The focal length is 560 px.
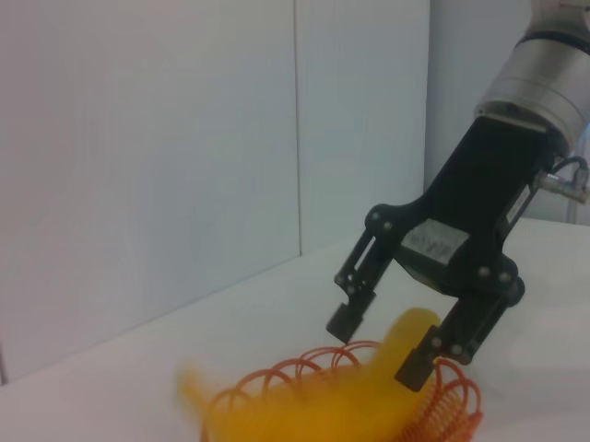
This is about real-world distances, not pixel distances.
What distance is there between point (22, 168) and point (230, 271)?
267 millimetres

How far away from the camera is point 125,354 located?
0.494 meters

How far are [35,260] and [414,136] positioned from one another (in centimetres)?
67.2

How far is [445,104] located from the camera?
3.171ft

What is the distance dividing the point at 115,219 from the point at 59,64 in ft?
0.450

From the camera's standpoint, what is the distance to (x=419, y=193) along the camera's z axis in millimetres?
1002

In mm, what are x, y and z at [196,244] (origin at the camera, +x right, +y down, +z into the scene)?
(-96, 22, 586)

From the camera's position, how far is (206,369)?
466mm

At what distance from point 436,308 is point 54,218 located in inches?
14.53

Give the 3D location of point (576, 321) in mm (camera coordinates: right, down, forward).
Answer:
(274, 94, 540)

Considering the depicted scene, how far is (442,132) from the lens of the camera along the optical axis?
980 mm

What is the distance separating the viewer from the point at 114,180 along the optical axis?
492 millimetres

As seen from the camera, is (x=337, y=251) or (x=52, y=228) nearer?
(x=52, y=228)

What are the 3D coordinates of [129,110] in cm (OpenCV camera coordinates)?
(-13.9, -9.9, 49.1)

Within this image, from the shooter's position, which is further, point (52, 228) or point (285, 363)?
point (52, 228)

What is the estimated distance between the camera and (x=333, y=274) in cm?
67.4

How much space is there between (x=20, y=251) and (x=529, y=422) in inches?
15.47

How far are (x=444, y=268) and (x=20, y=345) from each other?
1.123 ft

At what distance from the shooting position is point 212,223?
1.961 feet

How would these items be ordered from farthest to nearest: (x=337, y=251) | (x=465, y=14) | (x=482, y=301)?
1. (x=465, y=14)
2. (x=337, y=251)
3. (x=482, y=301)

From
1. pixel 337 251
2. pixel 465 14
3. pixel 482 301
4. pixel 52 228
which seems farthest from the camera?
pixel 465 14

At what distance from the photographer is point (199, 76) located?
548mm
